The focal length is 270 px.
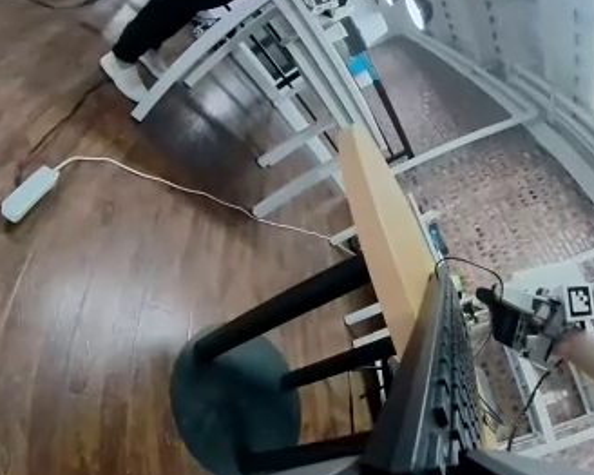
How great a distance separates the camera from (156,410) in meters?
0.64

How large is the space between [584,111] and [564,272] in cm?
253.7

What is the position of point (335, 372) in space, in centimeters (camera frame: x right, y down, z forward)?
(12.8, 49.7, 93.3)

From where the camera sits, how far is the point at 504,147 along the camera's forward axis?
2577mm

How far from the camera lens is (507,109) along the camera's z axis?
281.1cm

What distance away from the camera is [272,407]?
0.92 meters

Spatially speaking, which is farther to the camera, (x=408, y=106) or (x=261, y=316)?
(x=408, y=106)

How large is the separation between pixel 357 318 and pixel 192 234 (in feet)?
3.86

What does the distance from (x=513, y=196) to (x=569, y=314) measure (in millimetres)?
2595

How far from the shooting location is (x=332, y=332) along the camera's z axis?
1568 mm

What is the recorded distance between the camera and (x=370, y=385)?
153.7cm

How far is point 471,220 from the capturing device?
2369 mm

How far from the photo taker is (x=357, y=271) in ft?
2.00

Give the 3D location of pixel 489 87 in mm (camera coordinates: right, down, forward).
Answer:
(2442, -2286, 3211)

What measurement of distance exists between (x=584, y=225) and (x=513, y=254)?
0.74 m

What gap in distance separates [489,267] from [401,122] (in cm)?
267.1

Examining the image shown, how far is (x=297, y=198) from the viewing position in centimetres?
212.1

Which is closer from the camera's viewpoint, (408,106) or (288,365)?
(288,365)

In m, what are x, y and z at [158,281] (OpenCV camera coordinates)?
(-0.451, 0.122, 0.894)

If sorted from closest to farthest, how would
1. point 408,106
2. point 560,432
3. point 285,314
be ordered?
point 285,314 < point 560,432 < point 408,106

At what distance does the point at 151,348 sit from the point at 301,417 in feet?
2.16

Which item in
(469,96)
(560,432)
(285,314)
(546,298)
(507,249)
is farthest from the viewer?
(469,96)

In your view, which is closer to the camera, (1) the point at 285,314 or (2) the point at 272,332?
(1) the point at 285,314
